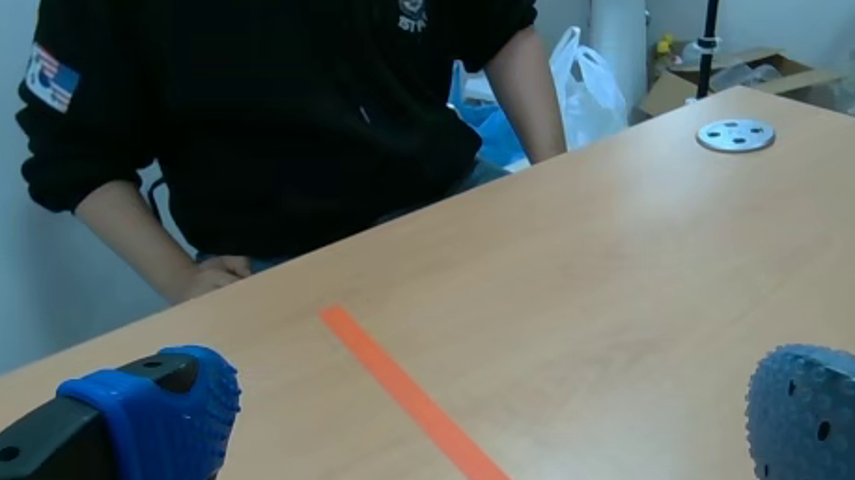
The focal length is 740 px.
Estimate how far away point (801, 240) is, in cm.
59.1
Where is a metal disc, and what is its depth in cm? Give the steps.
Location: (734, 137)
Edge pixels: (697, 135), (775, 135)
Size in pixels = 775 − 697 = 78 px
Real size ≈ 7.6 cm
Distance = focal length × real size ÷ size in pixels = 740 × 7.6 ÷ 78 = 72.1 cm
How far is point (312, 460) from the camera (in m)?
0.46
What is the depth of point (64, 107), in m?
0.79
